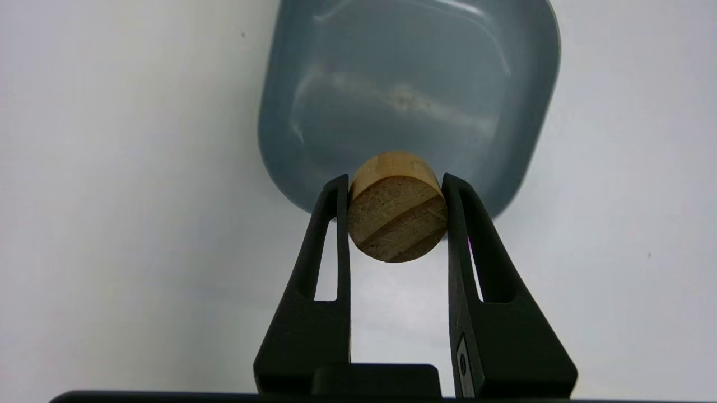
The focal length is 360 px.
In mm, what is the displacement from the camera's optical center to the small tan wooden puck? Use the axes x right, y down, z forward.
(11, 0, 111)
